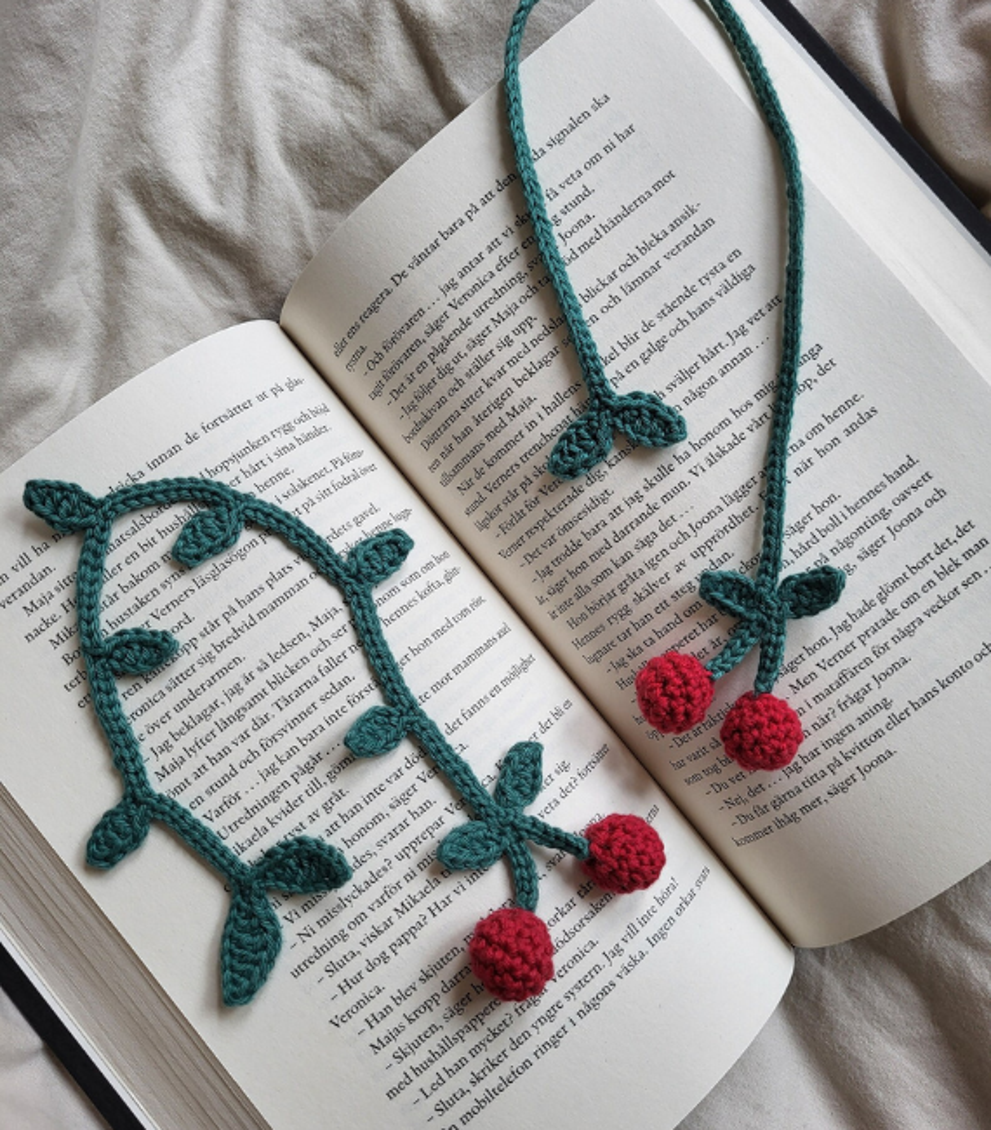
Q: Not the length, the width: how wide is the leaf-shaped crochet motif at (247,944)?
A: 1.5 cm
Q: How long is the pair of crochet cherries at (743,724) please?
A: 4.5 cm
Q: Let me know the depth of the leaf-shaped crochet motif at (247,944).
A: 35.6 cm
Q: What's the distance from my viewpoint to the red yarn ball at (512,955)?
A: 34.9 cm
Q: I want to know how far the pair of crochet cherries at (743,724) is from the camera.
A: 36.0 cm
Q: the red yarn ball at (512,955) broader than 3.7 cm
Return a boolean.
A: false
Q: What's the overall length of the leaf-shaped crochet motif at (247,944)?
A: 3.1 cm
